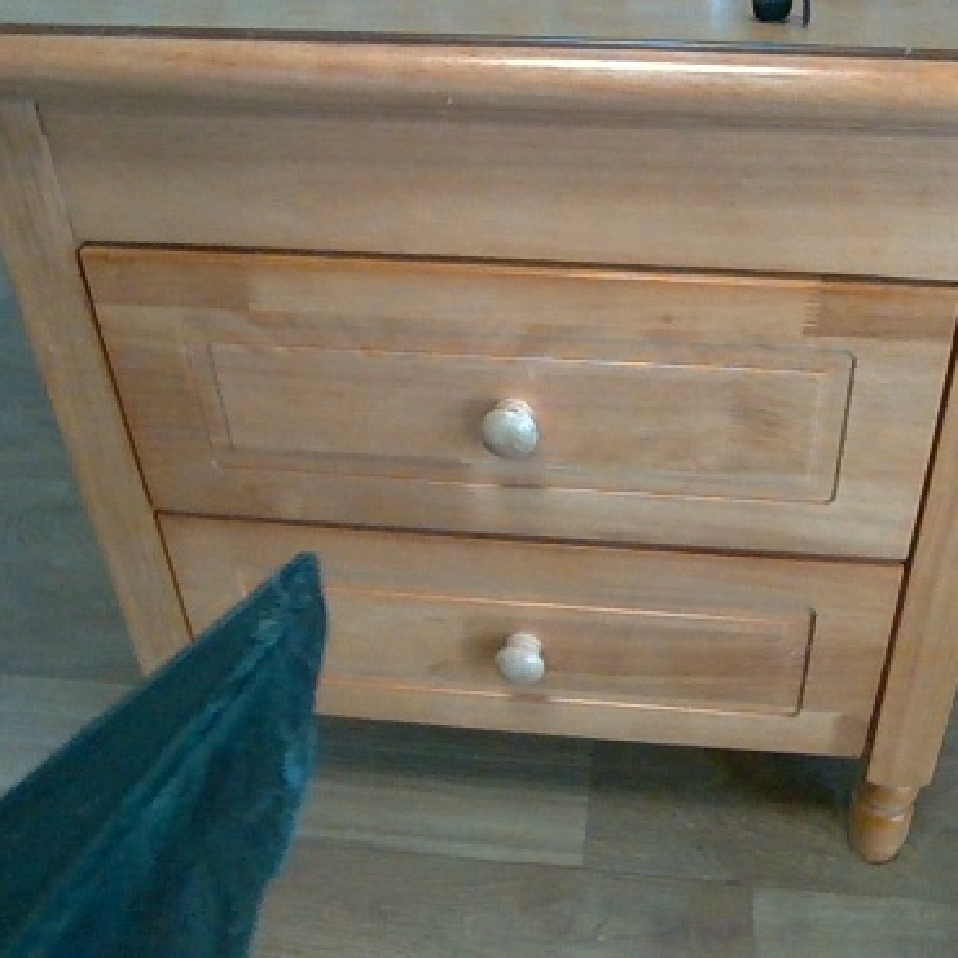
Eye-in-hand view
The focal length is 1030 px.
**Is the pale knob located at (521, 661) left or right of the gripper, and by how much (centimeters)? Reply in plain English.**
Close to 4.9 cm to the left.

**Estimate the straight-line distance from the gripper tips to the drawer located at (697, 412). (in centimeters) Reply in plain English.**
The gap is 35.2 cm.

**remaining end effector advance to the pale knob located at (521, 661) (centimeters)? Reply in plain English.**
Something like 29.8 cm.

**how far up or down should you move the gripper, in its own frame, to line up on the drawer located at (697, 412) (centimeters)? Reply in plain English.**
Move the gripper 18.0 cm down.

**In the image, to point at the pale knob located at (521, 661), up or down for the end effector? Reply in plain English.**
Down from the camera's view.

